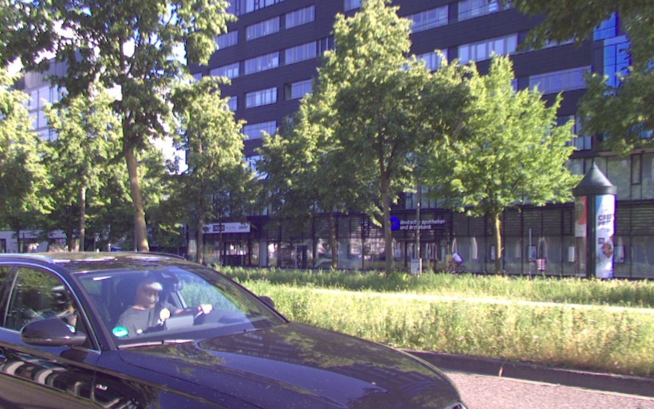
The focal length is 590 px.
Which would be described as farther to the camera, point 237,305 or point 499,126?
point 499,126

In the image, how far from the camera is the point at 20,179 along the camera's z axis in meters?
37.7

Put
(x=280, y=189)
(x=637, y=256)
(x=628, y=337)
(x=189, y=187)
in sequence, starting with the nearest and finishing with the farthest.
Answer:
(x=628, y=337), (x=189, y=187), (x=280, y=189), (x=637, y=256)

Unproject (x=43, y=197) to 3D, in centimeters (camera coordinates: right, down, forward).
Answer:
(-1732, -48, 3418)

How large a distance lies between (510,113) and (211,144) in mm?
14671

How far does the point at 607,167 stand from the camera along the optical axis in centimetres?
4180

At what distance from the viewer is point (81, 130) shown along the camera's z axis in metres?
32.6

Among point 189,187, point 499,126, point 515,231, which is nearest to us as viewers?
point 189,187

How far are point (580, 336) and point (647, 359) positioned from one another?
731mm

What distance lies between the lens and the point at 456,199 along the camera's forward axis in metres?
31.5

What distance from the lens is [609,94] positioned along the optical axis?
17180mm

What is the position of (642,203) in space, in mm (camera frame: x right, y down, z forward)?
(19864, 17, 40527)

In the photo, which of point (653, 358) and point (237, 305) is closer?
point (237, 305)

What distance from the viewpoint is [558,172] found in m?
29.0

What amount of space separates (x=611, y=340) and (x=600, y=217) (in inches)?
844

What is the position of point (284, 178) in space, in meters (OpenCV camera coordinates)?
(-2.70, -1.53, 36.27)

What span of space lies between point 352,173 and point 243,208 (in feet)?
61.4

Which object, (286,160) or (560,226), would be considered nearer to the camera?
(286,160)

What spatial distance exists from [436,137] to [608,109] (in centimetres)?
594

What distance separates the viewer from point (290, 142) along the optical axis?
35781mm

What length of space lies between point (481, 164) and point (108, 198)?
2194 cm

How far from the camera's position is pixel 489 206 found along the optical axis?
31480 mm

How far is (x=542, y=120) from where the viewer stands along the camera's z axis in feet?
103
